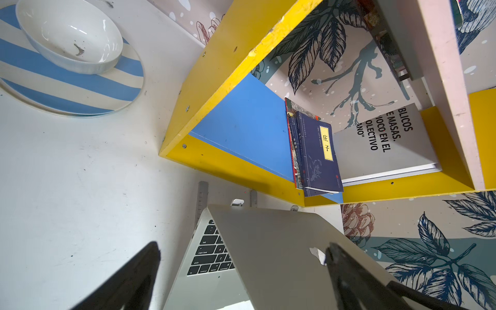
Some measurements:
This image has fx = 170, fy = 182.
[request] is the striped plate seen at (x=80, y=88) on the gripper's right side
(Y/N)
[reply] N
[request] How far must I push the gripper forward so the fingertips line up with the black keyboard seen at (x=211, y=255)?
[reply] approx. 123 mm
[request] How much up-down offset separates the black keyboard seen at (x=211, y=255) from the TCP's approach line in the tool frame?
[reply] down: 187 mm
[request] quick check: the black keyboard seen at (x=211, y=255) left or right of the tool tip
[reply] left
[request] In the tool frame, where vertically is the striped plate seen at (x=80, y=88) compared with the gripper's line of pointing?
[reply] up: 43 mm
[request] Is the striped plate seen at (x=80, y=88) beyond where the jaws end up after a 600 mm advance along their pointing direction? (Y/N)
[reply] N
